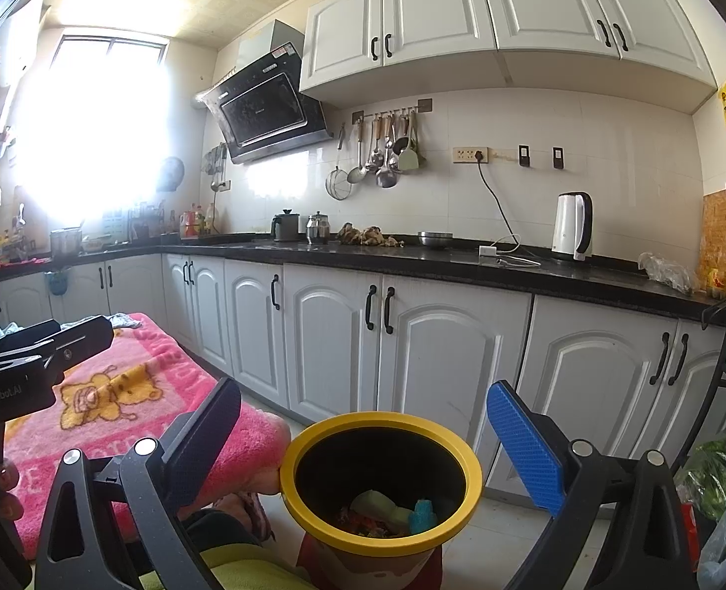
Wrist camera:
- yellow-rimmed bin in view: Yes.
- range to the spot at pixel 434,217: 126.5 cm.
